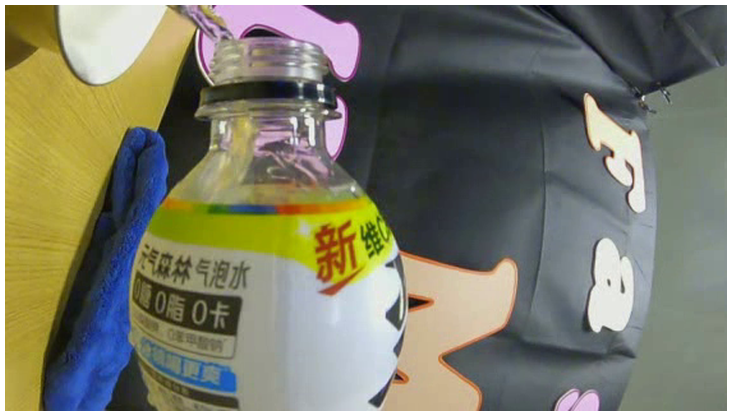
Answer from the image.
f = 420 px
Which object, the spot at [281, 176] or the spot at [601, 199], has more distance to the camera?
the spot at [601, 199]

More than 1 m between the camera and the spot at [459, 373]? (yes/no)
no

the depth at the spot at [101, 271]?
about 0.32 m

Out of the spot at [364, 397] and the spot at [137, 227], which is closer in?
the spot at [364, 397]

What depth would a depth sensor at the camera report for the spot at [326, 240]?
about 0.07 m

